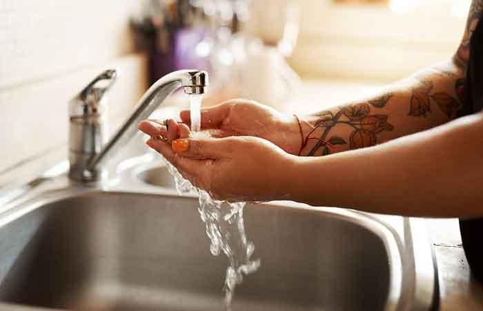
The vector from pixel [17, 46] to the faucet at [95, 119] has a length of 0.16 m.
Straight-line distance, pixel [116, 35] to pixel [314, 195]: 0.81 m.
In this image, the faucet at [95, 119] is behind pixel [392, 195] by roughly 0.35 m.
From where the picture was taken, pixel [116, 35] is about 1.75 m away.
